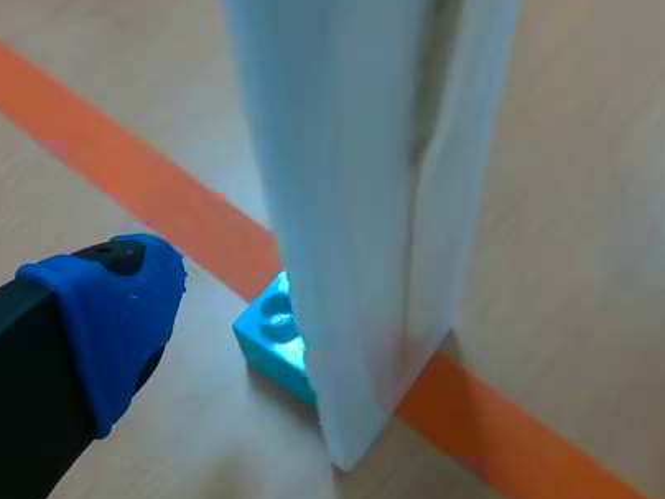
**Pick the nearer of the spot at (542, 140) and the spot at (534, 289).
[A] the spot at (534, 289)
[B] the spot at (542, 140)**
[A] the spot at (534, 289)

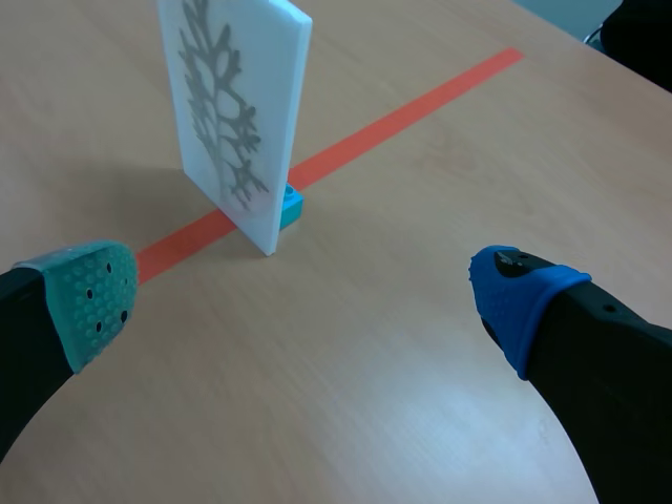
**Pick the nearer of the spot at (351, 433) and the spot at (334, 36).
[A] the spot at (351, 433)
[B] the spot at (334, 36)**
[A] the spot at (351, 433)

